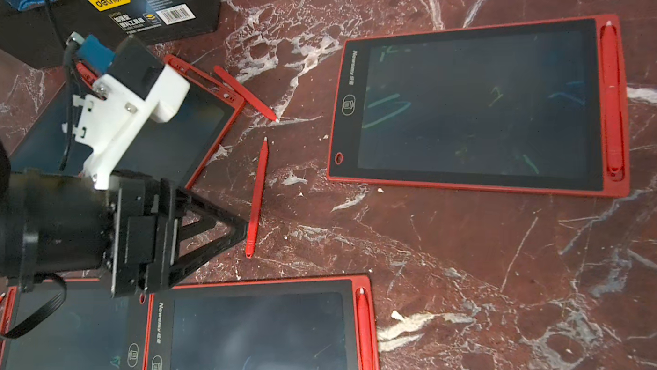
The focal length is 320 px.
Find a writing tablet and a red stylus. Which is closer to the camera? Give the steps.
Writing tablet: at (482, 107), depth ≈ 27.1 cm
Red stylus: at (263, 152), depth ≈ 33.1 cm
Comparison: 27.1 < 33.1
Closer to the camera: writing tablet
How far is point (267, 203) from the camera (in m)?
0.318
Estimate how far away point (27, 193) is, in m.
0.171
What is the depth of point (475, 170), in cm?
26.1
